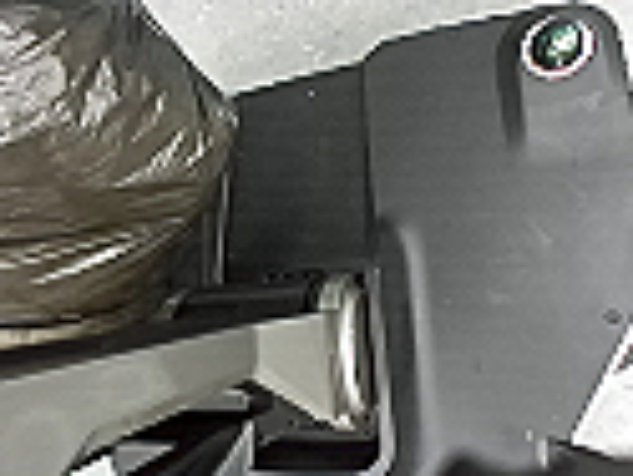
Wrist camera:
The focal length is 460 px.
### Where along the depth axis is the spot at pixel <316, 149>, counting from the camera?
51.1 centimeters

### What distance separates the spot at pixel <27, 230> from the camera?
25.9 centimeters

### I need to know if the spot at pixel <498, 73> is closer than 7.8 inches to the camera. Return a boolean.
false

